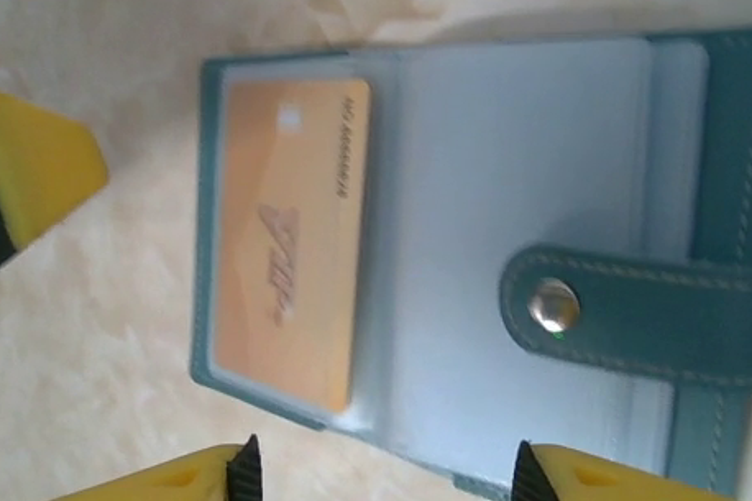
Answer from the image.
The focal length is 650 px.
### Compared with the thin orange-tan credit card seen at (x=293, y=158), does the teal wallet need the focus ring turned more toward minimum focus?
yes

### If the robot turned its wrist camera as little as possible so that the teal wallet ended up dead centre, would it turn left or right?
right

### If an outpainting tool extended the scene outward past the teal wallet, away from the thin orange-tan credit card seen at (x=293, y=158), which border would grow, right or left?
right

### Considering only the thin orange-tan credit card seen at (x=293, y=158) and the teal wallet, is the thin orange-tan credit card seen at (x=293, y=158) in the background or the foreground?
the background

